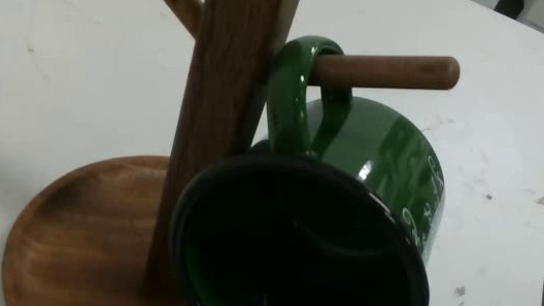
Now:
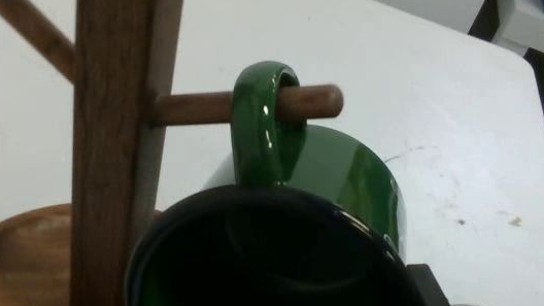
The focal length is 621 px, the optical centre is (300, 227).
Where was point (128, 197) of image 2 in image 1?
[227, 146]
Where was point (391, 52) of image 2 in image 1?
[428, 25]
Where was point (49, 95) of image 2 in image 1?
[106, 42]
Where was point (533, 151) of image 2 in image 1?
out of view
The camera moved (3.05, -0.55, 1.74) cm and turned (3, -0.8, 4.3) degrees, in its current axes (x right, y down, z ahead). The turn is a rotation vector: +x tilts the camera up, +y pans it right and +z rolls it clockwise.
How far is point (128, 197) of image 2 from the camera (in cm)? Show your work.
In image 1: (227, 146)
Lens distortion: small
Corrected for the turn = (227, 146) rotated by (-3, 0.8, -4.3) degrees = (232, 184)
Parallax in x = 232 − 128 = 104 px
Pixels from centre = 232 − 300 = -68 px
Depth = (focal length × move right − pixels from centre × move ahead) / parallax = (621 × 3.05 − (-68) × 1.74) / 104 = (1894.05 − (-118.32)) / 104 = 2012.37 / 104 = 19.3 cm
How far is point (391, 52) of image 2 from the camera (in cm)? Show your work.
In image 1: (428, 25)
Lens distortion: small
Corrected for the turn = (428, 25) rotated by (-3, 0.8, -4.3) degrees = (421, 51)
Parallax in x = 421 − 391 = 30 px
Pixels from centre = 421 − 300 = 121 px
Depth = (focal length × move right − pixels from centre × move ahead) / parallax = (621 × 3.05 − 121 × 1.74) / 30 = (1894.05 − 210.54) / 30 = 1683.51 / 30 = 56.1 cm
